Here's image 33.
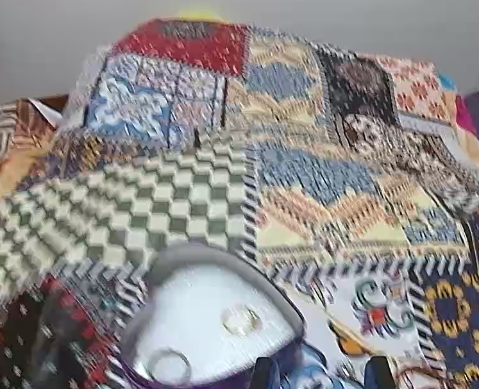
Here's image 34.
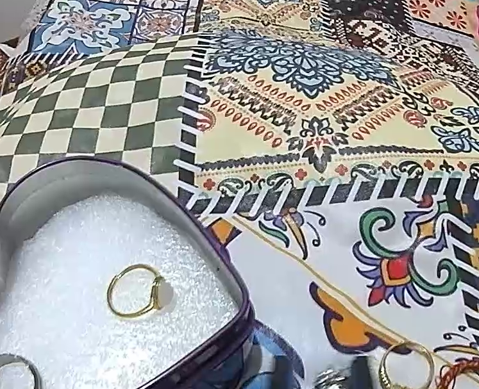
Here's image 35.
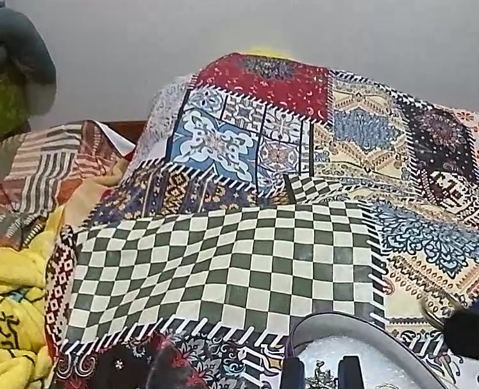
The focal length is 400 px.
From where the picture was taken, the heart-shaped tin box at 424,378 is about 17.7 centimeters away.
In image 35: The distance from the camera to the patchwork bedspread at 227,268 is 26.8 centimeters.
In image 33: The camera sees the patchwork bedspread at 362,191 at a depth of 32.0 centimeters.
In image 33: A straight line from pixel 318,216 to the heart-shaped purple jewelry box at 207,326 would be 12.7 centimeters long.
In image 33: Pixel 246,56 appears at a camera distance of 72.4 centimeters.
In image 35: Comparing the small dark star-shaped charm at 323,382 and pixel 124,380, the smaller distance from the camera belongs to the small dark star-shaped charm at 323,382.
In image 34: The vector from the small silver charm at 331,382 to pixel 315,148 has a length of 10.1 centimeters.
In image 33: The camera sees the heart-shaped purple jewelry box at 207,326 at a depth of 21.1 centimeters.
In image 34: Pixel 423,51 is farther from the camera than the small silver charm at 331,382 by 38.7 centimeters.
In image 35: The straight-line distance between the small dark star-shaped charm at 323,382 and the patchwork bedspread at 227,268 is 10.6 centimeters.
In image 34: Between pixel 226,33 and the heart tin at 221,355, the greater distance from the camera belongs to pixel 226,33.
